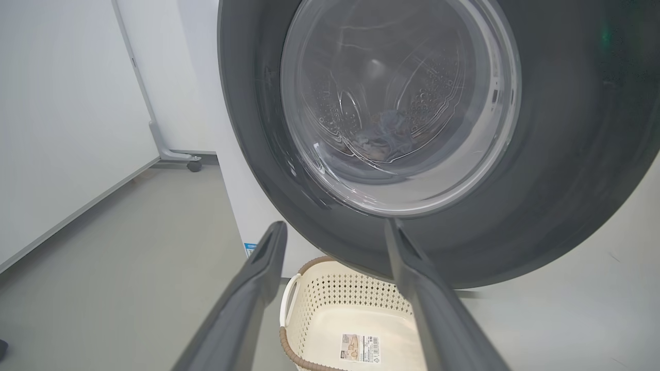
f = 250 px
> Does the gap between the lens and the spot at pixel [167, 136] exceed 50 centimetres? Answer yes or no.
yes
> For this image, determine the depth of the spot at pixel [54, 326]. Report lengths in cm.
About 42.3 centimetres.
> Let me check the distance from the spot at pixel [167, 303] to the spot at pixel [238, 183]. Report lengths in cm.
Roughly 29.3 centimetres in a straight line.
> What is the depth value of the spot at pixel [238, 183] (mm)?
It's about 456 millimetres away.
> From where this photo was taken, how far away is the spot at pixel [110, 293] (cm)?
Depth: 49.0 centimetres.
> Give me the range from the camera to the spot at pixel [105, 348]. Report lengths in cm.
It's roughly 41.5 centimetres from the lens.
